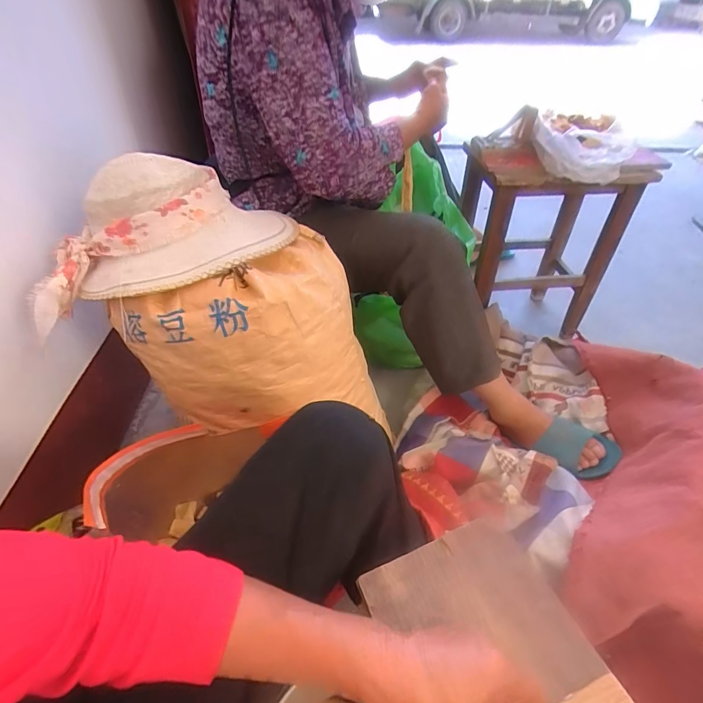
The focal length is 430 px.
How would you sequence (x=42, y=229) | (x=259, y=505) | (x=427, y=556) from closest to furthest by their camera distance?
(x=259, y=505) → (x=427, y=556) → (x=42, y=229)

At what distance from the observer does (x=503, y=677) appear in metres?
0.274

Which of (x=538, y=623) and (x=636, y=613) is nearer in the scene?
(x=538, y=623)

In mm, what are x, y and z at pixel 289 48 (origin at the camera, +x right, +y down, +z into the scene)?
(-89, -436, 615)

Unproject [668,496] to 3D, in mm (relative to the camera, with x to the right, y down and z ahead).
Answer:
(433, 198, 585)

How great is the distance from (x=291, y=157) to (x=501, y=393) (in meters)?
0.543

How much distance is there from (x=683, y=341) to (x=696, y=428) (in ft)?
2.171

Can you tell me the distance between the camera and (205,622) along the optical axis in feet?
0.934

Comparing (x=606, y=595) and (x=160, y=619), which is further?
(x=606, y=595)

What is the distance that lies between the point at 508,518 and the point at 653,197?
1.730 m

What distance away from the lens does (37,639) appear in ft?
0.757

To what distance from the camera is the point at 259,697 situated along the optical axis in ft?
1.014

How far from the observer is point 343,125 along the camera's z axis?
2.085ft

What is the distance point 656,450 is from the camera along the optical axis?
661 mm

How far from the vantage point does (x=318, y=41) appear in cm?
58.5

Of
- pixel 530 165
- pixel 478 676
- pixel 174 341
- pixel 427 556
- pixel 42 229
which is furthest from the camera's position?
pixel 530 165

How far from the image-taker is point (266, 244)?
55.3cm

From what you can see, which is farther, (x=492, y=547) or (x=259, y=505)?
(x=492, y=547)

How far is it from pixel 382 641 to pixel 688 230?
182.6cm

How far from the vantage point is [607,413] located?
0.794 m

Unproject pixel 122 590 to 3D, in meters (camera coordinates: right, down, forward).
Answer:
(-0.150, 0.156, 0.280)

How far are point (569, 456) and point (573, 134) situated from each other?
1.894 ft

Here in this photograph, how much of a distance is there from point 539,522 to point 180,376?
54.7cm
